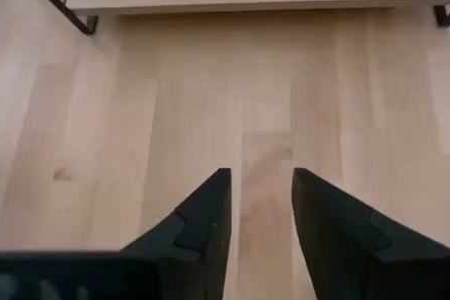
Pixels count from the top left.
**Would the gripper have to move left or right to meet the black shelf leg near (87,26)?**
Should be left.

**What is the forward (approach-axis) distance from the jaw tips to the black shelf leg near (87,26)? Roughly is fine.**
About 29 centimeters along the axis.

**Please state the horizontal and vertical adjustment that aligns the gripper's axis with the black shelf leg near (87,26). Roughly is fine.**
Move the gripper 18 centimeters left and 4 centimeters up.

